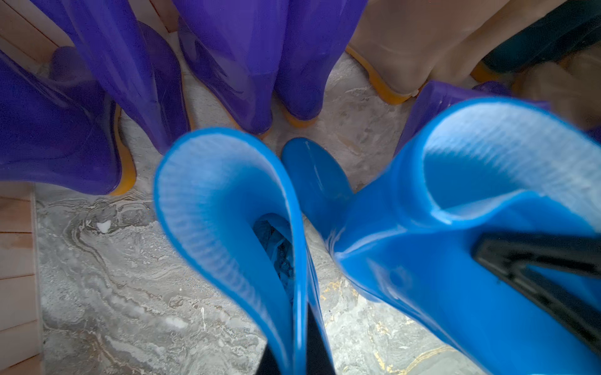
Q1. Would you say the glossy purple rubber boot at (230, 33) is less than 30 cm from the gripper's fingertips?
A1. yes

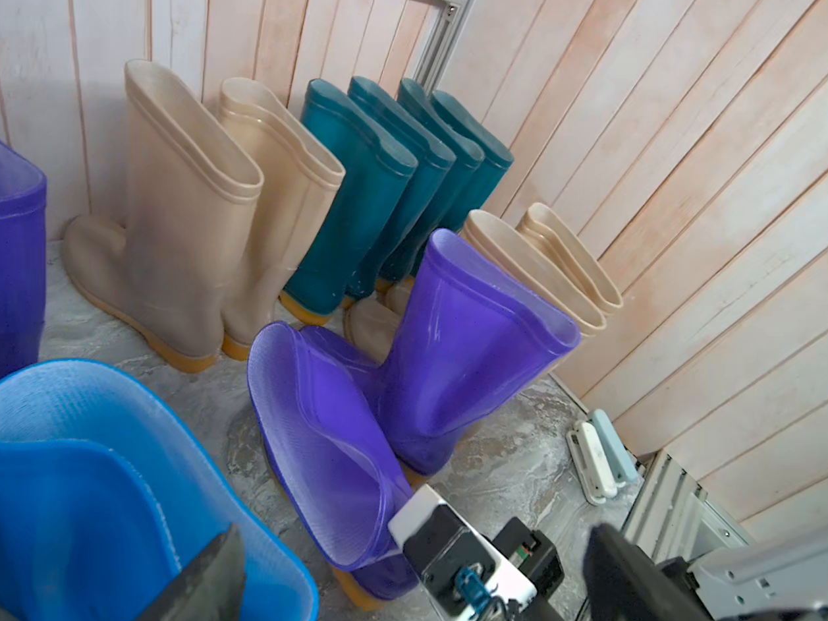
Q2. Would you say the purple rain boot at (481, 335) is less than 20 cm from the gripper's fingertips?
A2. no

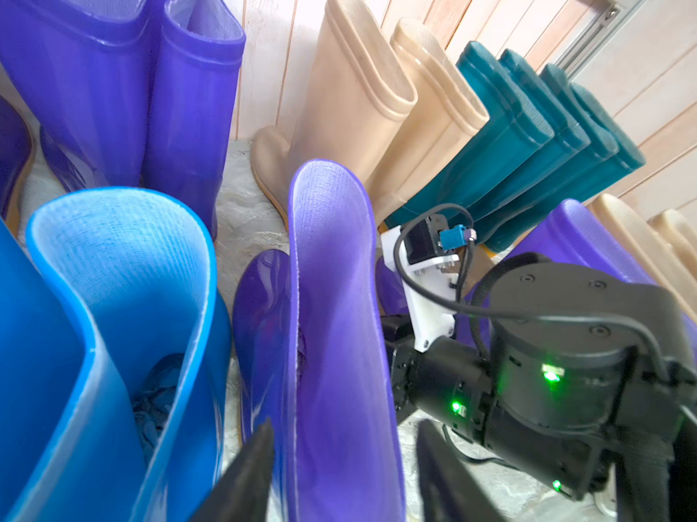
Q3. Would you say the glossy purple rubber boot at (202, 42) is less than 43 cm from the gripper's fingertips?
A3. yes

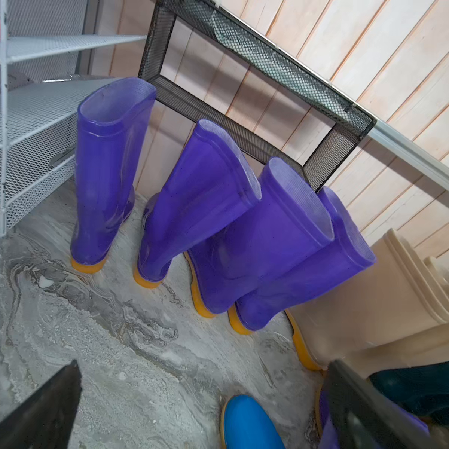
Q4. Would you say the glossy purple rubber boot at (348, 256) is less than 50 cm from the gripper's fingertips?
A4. yes

